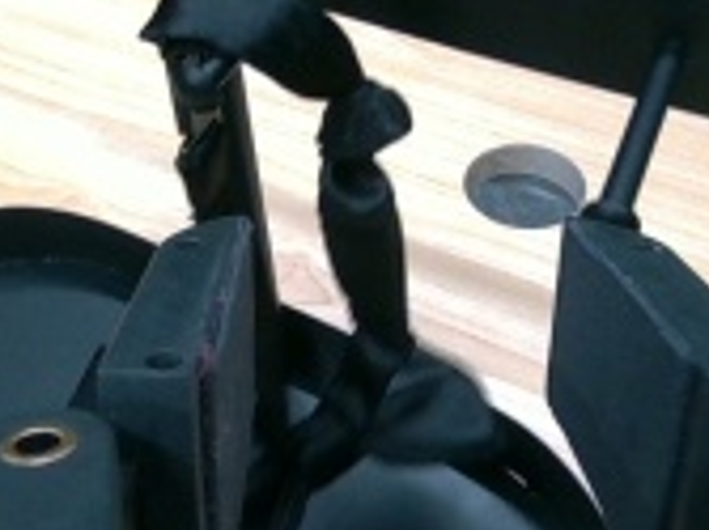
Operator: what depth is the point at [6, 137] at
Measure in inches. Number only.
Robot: 16
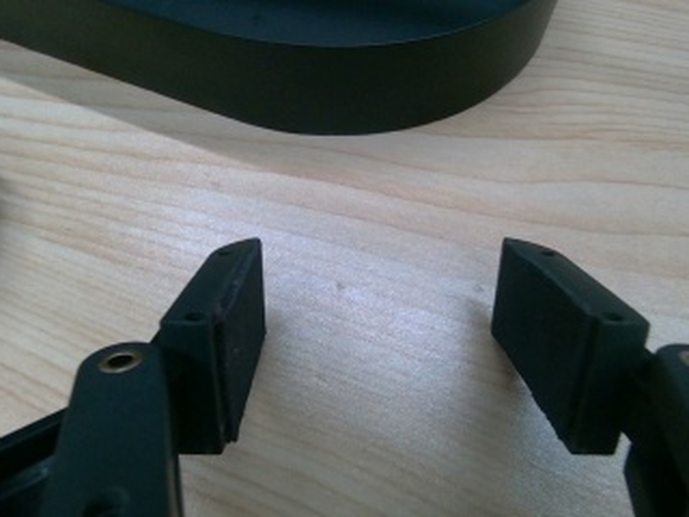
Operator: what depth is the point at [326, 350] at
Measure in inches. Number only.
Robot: 4
